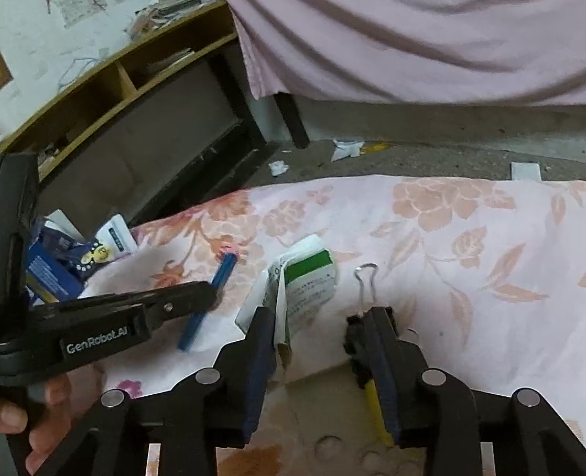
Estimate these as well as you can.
Q: pixel [97, 381] or pixel [185, 153] nearer to camera
1: pixel [185, 153] 2: pixel [97, 381]
A: 2
Q: What's the camera's distance to pixel [257, 85]?
1: 42.1 in 2: 21.3 in
A: 1
Q: Compute the depth of pixel [192, 289] in camera coordinates.
1: 3.7 in 2: 15.9 in 3: 32.9 in 4: 7.7 in
A: 4
